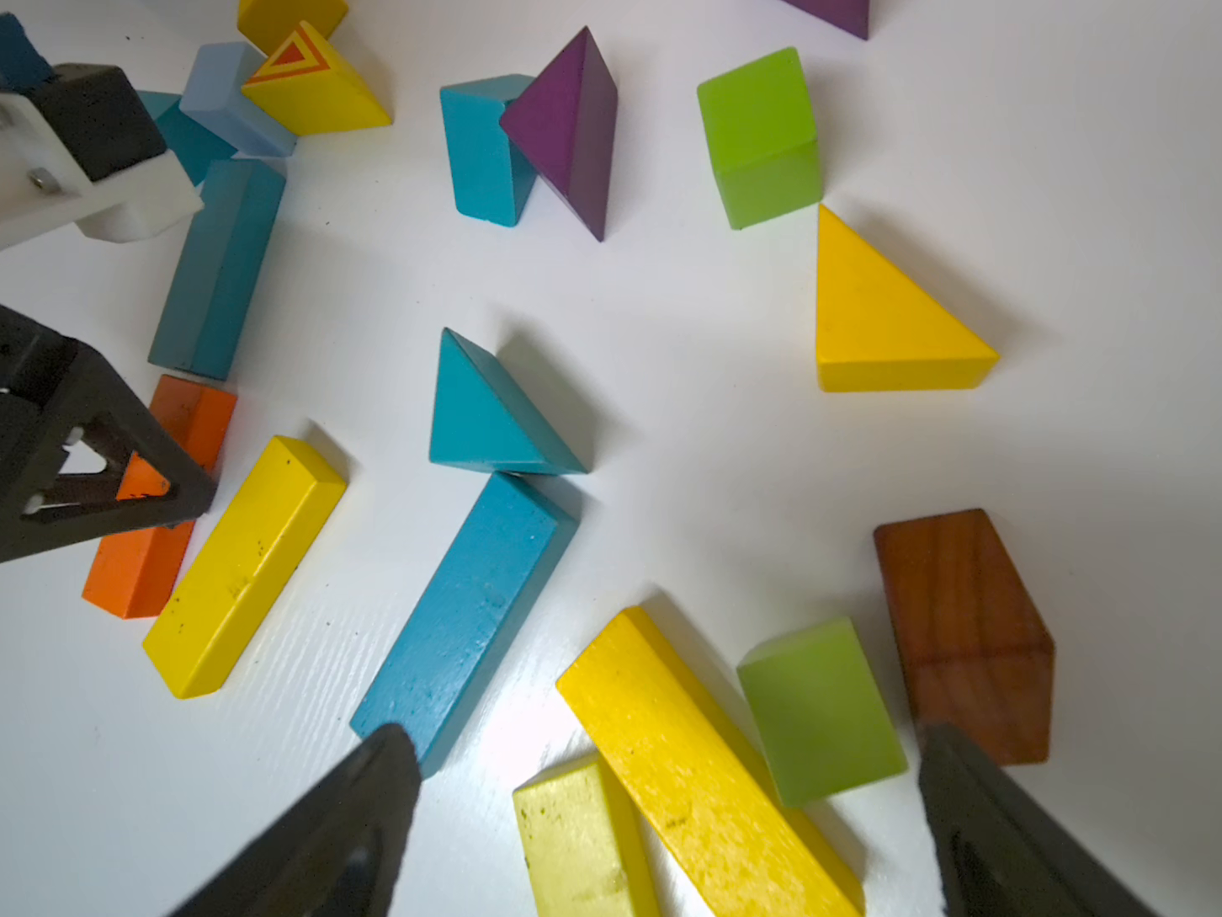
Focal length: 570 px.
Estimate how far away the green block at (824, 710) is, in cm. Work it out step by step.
Actual size ~ 2.9 cm
Endpoints: (759, 733), (879, 691)
Size in the image = sqrt((879 - 759)**2 + (733 - 691)**2) = 127 px
Depth = focal length * actual size / size in the image = 570 * 2.9 / 127 = 13.0 cm
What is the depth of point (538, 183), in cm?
21.2
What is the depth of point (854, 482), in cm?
16.2
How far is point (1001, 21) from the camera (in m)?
0.17
